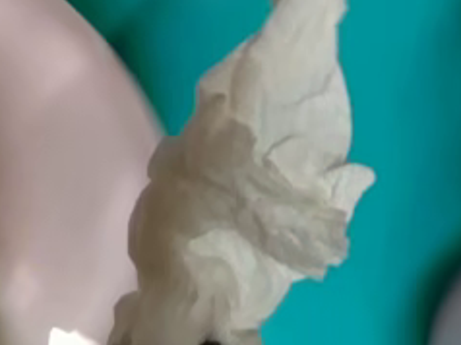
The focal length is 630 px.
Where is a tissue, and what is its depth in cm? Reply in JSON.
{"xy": [243, 210], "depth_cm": 8.9}
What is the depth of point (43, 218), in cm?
18.6
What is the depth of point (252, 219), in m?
0.089
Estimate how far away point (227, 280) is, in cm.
8.9
